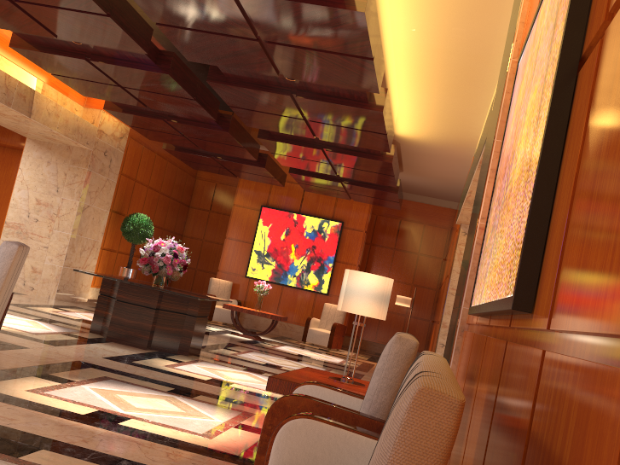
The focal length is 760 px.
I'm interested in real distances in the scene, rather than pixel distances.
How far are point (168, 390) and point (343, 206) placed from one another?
1142 cm

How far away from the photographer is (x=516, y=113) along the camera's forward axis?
3.60 m

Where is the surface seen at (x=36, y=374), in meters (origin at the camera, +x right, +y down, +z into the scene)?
(-2.10, 1.09, 5.83)

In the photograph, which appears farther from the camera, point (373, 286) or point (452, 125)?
point (452, 125)

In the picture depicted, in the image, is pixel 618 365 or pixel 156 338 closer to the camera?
pixel 618 365

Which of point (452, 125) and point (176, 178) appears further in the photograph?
point (176, 178)

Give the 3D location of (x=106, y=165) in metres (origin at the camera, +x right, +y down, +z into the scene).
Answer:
(-3.84, -1.25, 14.22)

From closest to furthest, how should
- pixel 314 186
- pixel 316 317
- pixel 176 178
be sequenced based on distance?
pixel 314 186 → pixel 316 317 → pixel 176 178

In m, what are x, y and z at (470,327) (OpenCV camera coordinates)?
(1.05, 0.62, 4.96)

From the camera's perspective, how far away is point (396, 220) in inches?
769

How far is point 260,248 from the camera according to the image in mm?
17661

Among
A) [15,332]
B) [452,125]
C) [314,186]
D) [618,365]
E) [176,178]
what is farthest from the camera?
[176,178]

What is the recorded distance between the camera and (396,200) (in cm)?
1518

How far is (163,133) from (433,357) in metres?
11.6

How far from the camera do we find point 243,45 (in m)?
7.36

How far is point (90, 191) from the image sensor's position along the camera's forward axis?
1382 centimetres

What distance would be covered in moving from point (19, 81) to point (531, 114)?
9.71m

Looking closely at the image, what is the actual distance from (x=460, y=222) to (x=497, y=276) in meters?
9.66

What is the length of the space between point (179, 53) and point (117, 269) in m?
6.65

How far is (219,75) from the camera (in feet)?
29.7

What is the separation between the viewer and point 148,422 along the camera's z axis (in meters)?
5.01

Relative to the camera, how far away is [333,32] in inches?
254

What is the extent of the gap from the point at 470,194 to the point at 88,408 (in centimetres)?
599
